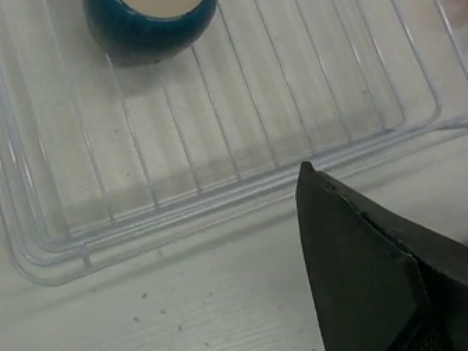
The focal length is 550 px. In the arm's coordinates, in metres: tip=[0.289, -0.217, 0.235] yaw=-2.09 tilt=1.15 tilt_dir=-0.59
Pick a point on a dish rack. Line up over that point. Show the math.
Dish rack: pixel (333, 60)
Spot straight below the gripper: (92, 252)
Offset right in the picture ≈ 0.179 m
Offset up in the picture ≈ 0.147 m
Picture right, in the arm's axes = (cos(yaw), sin(yaw)) = (cos(-2.09), sin(-2.09)) = (-0.496, -0.868)
Picture up, in the arm's axes = (-sin(yaw), cos(yaw)) = (0.868, -0.496)
Move = offset right · picture right + offset up · picture up = 0.179 · (-0.496, -0.868) + 0.147 · (0.868, -0.496) = (0.039, -0.228) m
New position = tip + move = (0.289, -0.217) + (0.039, -0.228) = (0.328, -0.445) m
Length of the move = √(0.039² + (-0.228)²) = 0.231 m
Lined up to begin with (within 0.02 m)? 0.231 ≥ 0.02, so no
